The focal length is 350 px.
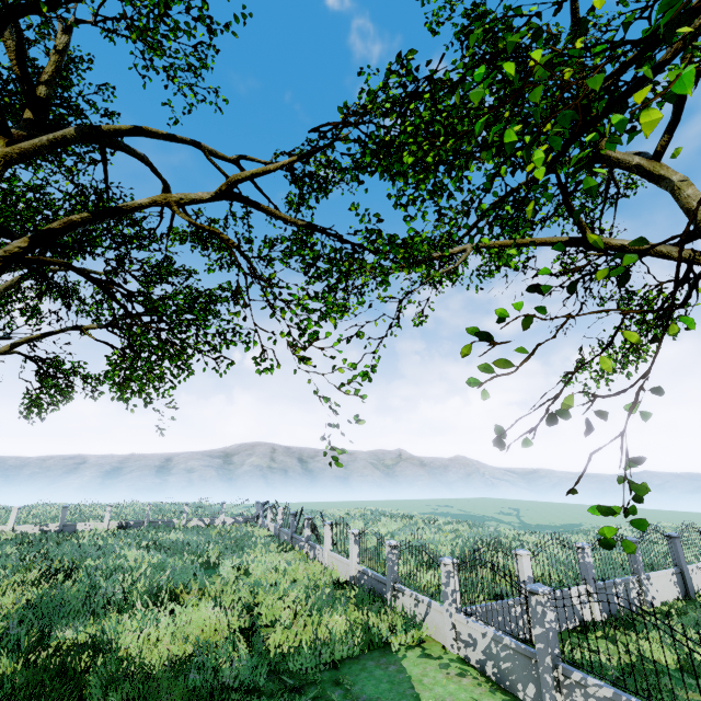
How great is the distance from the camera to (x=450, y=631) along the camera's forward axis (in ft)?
32.8

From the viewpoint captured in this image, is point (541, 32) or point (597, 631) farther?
point (597, 631)

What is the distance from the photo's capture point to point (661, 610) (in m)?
13.5

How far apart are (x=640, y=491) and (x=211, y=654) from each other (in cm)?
1079

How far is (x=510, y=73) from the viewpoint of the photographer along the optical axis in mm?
2586

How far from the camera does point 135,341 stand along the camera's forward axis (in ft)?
42.9

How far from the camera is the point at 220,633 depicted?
35.6 feet

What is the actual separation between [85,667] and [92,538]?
2101 cm

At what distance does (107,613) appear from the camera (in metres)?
10.8

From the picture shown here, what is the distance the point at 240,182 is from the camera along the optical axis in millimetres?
9250

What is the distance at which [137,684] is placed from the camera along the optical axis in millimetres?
7801

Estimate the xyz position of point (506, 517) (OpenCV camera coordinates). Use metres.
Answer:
(20.21, 21.62, 45.38)

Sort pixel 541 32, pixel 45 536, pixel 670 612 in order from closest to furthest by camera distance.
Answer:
pixel 541 32, pixel 670 612, pixel 45 536

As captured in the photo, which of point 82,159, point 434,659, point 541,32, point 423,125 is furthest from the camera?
point 82,159

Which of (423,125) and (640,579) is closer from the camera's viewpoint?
(423,125)

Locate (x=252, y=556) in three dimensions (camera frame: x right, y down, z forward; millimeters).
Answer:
(-5441, 11459, 19453)

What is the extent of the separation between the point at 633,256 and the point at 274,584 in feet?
59.8

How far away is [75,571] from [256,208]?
61.9 ft

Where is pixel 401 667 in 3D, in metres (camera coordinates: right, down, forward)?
(1.31, 8.18, 9.04)

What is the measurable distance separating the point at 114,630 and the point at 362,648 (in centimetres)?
727

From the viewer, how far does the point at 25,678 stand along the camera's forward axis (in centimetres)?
764

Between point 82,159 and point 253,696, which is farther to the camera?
point 82,159

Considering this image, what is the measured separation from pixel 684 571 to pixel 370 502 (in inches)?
2385
